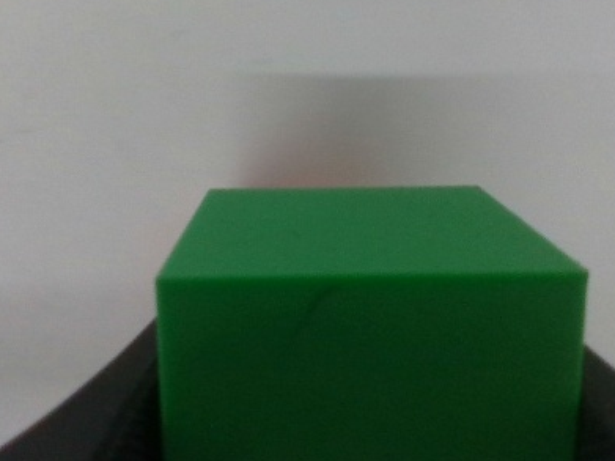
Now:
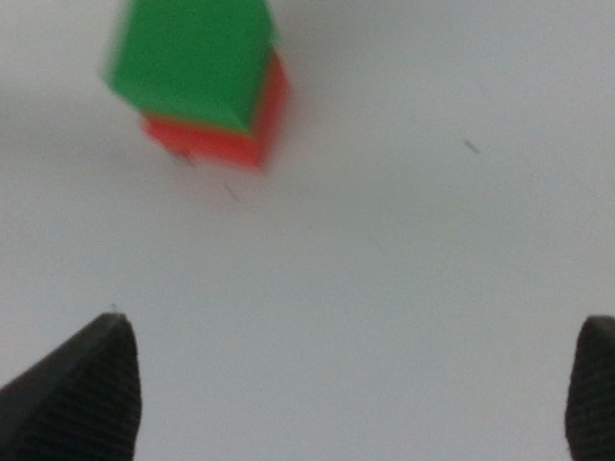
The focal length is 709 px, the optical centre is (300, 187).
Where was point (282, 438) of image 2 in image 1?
out of view
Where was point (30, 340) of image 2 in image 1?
out of view
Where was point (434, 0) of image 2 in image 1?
[543, 22]
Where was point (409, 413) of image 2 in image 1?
out of view
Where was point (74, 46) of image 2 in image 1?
[17, 190]
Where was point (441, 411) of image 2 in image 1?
out of view
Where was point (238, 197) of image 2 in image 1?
hidden
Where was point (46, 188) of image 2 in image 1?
[28, 413]
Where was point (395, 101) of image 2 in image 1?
[513, 188]
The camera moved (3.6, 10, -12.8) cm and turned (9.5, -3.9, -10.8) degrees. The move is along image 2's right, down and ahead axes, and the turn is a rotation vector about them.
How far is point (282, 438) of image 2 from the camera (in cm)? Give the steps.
In image 1: out of view, so can't triangulate
Depth by eye ~ 34.0 cm
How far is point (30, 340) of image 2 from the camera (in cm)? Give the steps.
In image 1: out of view, so can't triangulate
Depth by eye ~ 35.3 cm
